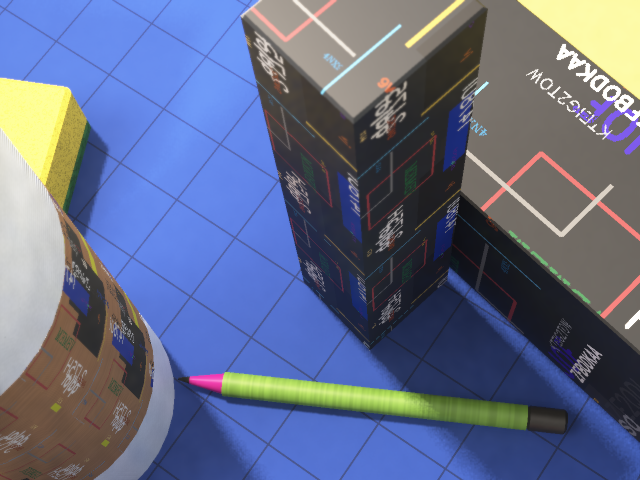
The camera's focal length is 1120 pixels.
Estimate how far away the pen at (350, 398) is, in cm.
42.1
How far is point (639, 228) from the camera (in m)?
0.365
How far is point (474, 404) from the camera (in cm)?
41.7
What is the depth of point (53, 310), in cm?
28.2
